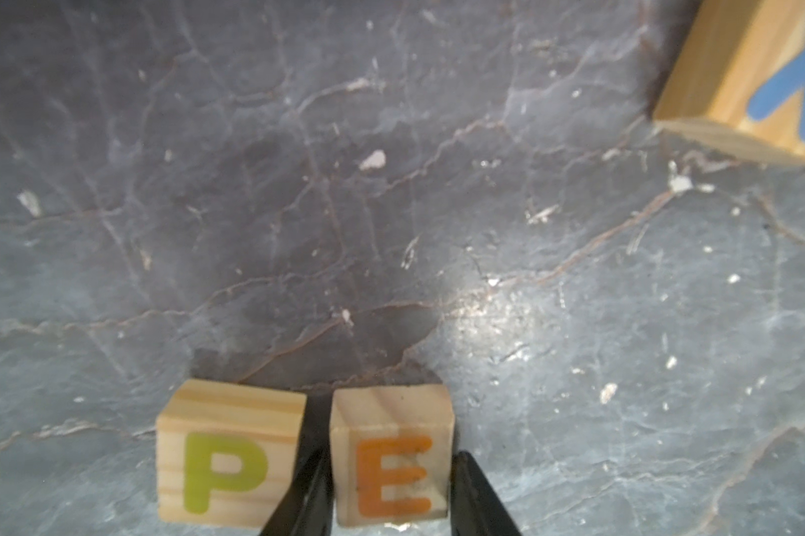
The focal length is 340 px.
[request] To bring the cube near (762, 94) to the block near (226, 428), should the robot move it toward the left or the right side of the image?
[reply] Left.
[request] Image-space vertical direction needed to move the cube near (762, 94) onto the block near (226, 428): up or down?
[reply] Down.
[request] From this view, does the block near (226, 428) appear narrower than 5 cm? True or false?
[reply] True.
